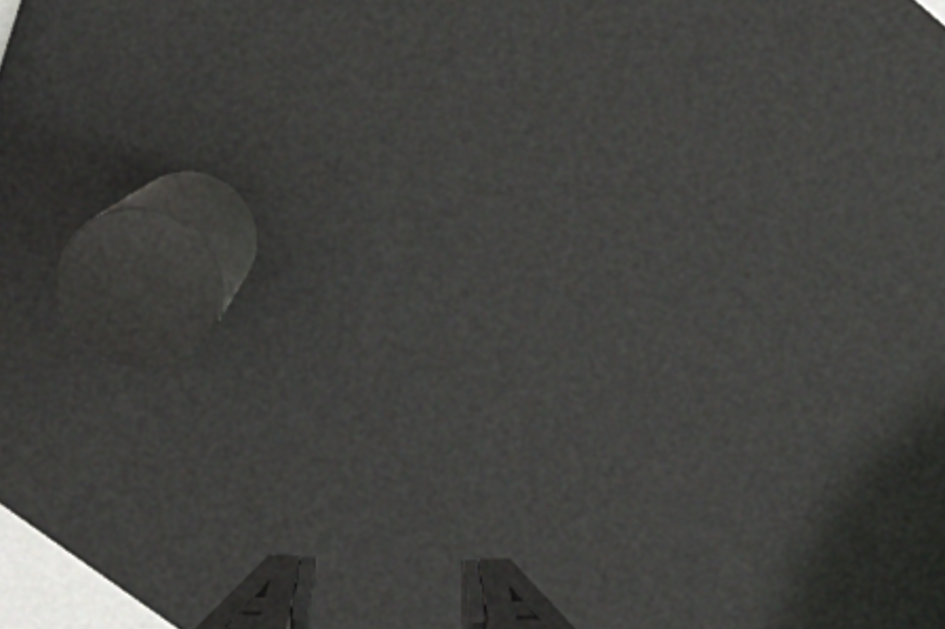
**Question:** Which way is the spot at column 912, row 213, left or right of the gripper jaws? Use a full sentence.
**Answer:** To bring the tool in line with the spot at column 912, row 213, nudge it right.

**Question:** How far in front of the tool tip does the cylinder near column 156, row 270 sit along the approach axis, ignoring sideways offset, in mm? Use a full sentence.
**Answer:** The forward distance from the fingertips along the gripper's axis to the cylinder near column 156, row 270 is 59 millimetres.

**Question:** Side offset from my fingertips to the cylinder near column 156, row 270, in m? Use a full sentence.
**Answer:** Relative to the jaws, the side-to-side position of the cylinder near column 156, row 270 is 0.044 metres to the left.

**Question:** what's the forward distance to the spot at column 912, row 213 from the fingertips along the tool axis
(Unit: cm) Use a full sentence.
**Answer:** Ignoring sideways offset, the spot at column 912, row 213 is ahead of the fingertips along the gripper's pointing direction by 11.6 centimetres.

